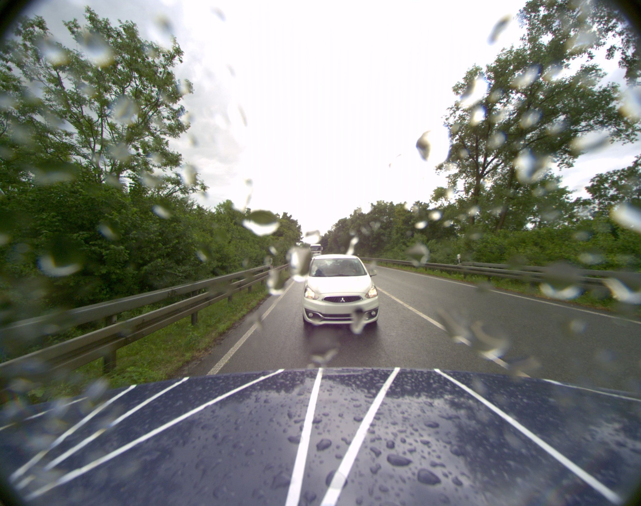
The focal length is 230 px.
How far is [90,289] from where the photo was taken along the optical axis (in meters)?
4.96

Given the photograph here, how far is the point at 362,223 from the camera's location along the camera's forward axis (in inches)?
1449

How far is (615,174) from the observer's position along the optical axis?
23.6 m

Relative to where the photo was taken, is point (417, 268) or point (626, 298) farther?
point (417, 268)

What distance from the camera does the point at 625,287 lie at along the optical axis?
17.4ft

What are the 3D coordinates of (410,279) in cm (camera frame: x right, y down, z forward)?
(501, 136, 1272)

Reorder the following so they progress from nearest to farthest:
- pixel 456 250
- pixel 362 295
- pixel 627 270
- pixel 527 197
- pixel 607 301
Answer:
pixel 362 295, pixel 607 301, pixel 627 270, pixel 456 250, pixel 527 197

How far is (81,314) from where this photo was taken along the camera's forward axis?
197 inches

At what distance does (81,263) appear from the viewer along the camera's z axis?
15.5 ft

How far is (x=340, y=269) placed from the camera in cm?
670

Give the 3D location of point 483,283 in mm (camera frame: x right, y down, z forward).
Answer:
(7789, 1337, 10822)

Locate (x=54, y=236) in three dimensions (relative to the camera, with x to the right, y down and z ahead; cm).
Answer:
(-553, -39, 466)

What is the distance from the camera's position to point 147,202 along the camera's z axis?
7.49 meters

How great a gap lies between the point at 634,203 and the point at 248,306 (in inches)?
1595

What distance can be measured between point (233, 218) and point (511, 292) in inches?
836

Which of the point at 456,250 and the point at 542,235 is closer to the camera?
the point at 542,235

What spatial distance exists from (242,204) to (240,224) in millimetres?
19287

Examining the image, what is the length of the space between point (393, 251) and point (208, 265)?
26.0 m

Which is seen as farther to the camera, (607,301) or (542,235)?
(542,235)

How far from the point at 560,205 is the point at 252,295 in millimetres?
29574

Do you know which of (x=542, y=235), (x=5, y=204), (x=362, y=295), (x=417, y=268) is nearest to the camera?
(x=362, y=295)

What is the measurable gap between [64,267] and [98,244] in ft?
2.95

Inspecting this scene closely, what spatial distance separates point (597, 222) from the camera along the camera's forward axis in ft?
31.0
